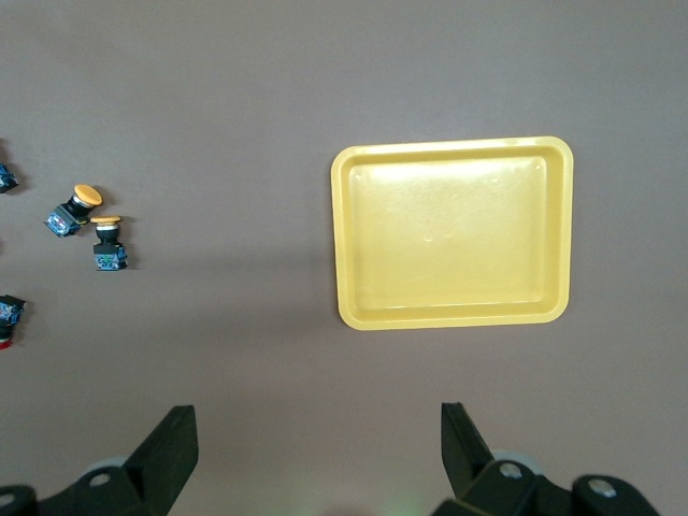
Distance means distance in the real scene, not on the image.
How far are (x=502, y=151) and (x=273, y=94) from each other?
12.98 inches

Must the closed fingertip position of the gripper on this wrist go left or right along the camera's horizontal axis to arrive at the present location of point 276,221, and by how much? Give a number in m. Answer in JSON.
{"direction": "left", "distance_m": 0.092}

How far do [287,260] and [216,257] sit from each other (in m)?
0.108

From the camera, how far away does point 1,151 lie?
24.05 inches

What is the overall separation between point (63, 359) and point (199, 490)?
308mm

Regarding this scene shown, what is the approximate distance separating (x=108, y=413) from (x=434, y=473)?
0.541 meters

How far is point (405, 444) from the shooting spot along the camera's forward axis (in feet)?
2.179

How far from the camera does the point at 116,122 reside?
59.8cm

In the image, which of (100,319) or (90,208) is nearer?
(90,208)

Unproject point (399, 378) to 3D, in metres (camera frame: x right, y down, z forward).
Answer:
(0.082, 0.185, 0.647)

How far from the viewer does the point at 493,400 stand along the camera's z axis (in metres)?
0.648

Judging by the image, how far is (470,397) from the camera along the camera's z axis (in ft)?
2.126

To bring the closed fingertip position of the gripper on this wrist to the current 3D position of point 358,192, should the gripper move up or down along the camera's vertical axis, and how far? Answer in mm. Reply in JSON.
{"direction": "up", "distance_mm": 156}

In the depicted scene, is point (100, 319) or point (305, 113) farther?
point (100, 319)

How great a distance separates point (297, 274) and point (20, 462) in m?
0.573

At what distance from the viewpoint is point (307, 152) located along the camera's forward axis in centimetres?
59.6

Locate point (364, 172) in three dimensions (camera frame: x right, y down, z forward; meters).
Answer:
(0.026, -0.125, 0.598)

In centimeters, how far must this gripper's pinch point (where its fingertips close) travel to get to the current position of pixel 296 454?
57.5

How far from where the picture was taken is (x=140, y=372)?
0.660 m

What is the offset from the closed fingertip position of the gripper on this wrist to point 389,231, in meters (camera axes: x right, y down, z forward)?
(0.074, -0.101, 0.447)

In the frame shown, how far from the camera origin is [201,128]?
596 mm

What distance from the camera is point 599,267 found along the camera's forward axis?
0.608 meters

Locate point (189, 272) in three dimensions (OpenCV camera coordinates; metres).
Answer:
(-0.238, 0.019, 0.631)

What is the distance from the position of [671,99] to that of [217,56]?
63.1cm

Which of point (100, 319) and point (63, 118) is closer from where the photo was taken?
point (63, 118)
